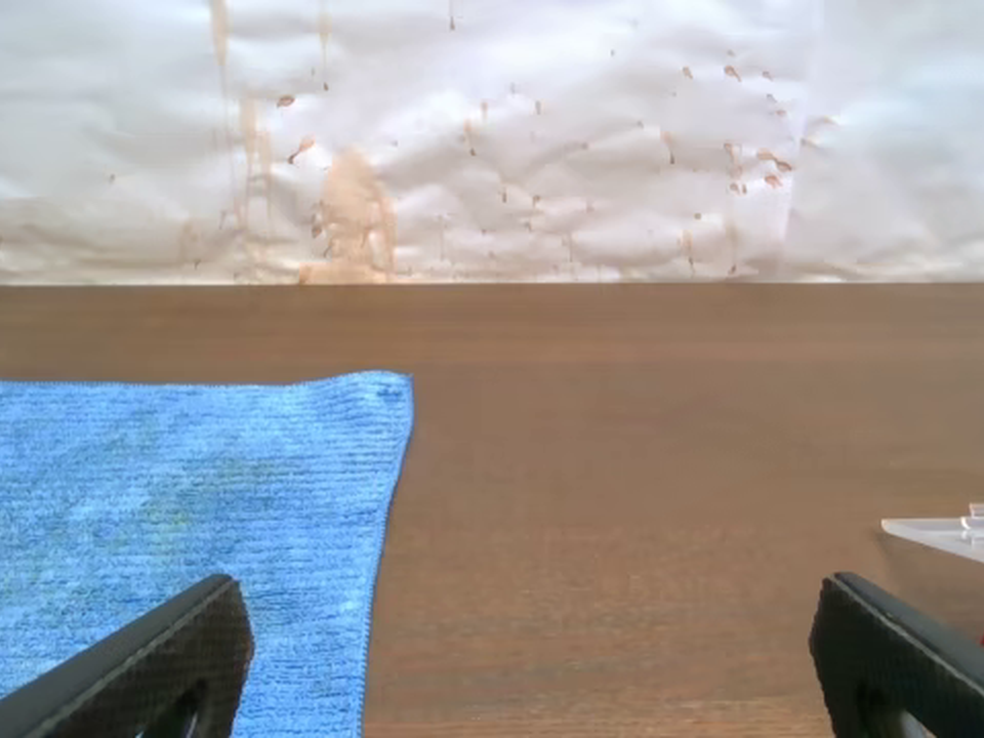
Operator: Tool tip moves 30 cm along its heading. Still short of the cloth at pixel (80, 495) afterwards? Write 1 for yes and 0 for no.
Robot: 0
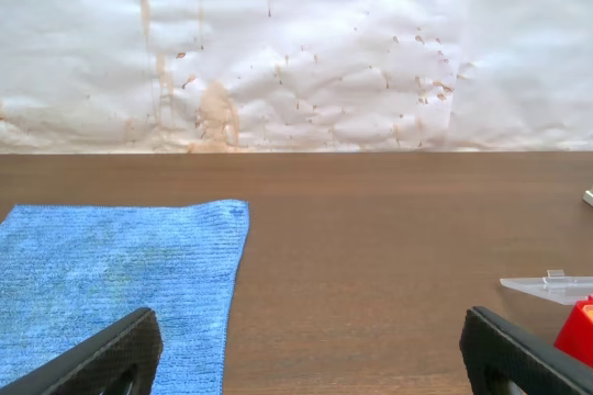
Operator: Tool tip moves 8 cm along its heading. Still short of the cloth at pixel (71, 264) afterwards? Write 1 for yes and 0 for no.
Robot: 1
